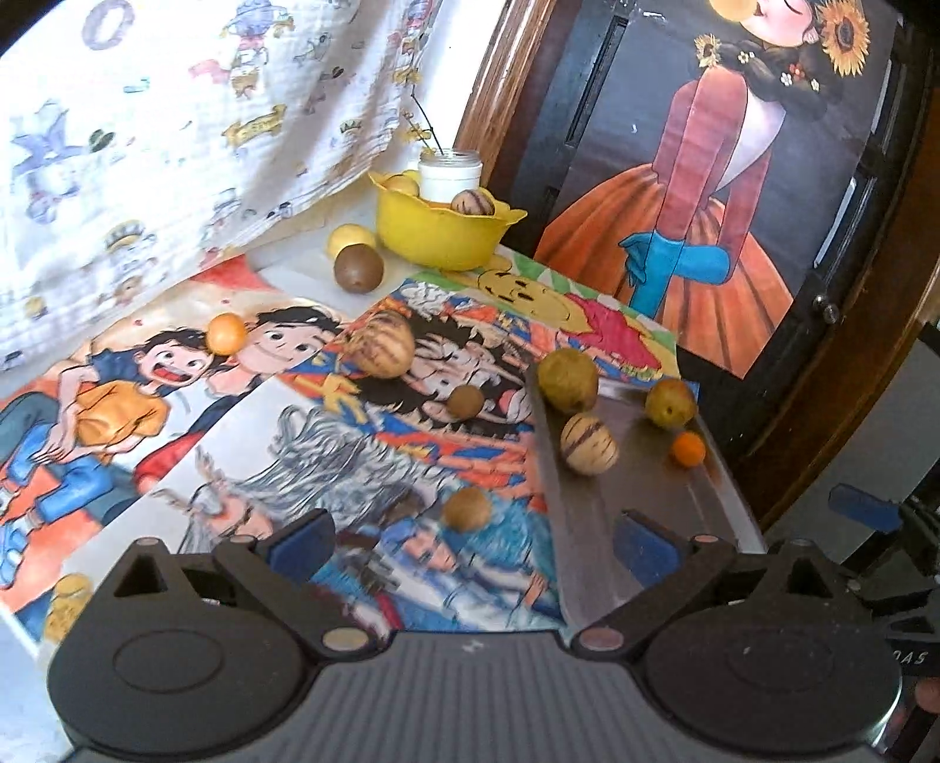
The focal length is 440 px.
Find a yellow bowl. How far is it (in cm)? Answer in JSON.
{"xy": [429, 234], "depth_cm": 50.6}
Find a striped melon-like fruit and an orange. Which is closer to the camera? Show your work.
Striped melon-like fruit: pixel (380, 348), depth ~ 32.2 cm
Orange: pixel (690, 451), depth ~ 36.9 cm
Comparison: 32.2 < 36.9
Closer to the camera: striped melon-like fruit
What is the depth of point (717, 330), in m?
0.893
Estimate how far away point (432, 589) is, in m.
0.214
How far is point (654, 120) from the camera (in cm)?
68.5
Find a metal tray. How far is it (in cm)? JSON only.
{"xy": [693, 502], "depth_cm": 34.3}
